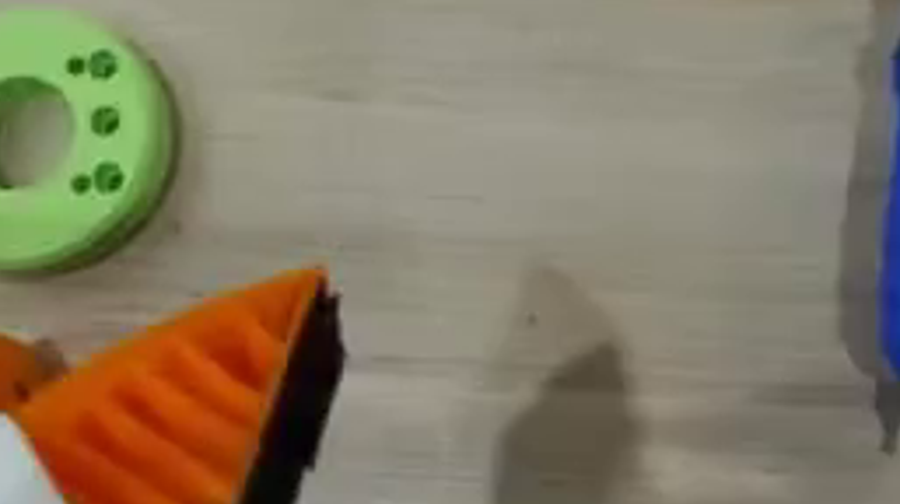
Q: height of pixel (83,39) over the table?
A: 2.0 centimetres.
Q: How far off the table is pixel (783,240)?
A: 0.0 centimetres.
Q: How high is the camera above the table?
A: 42.0 centimetres.
